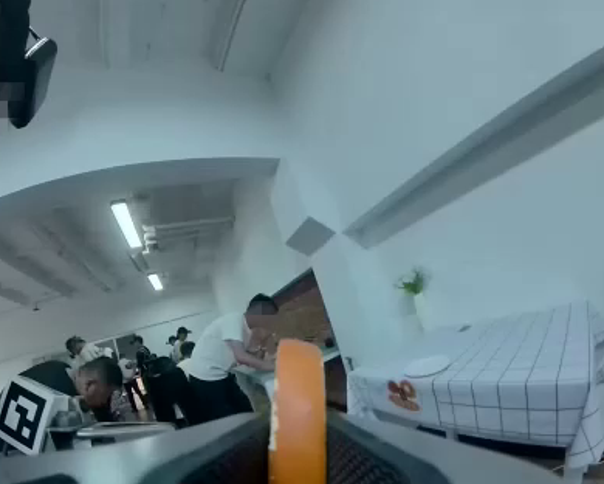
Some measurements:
viewer distance to the checked cloth at <510, 365> = 42.2 centimetres
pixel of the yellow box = can't see any yellow box
pixel of the white plate = <423, 365>
